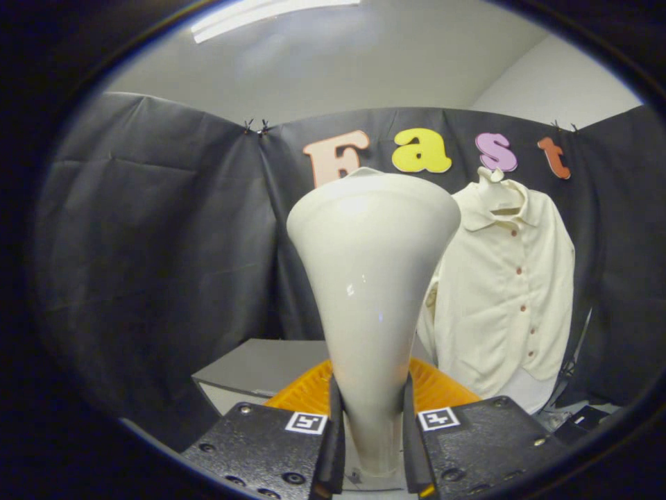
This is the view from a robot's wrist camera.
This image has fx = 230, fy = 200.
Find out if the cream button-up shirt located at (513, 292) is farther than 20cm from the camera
Yes

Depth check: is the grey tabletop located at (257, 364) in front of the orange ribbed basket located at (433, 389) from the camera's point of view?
No

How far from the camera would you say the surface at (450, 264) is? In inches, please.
About 16.0in.

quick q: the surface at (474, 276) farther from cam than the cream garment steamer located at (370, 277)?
Yes

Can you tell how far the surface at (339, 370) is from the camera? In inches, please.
Its depth is about 3.8in.

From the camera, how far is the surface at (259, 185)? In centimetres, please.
78.0cm.

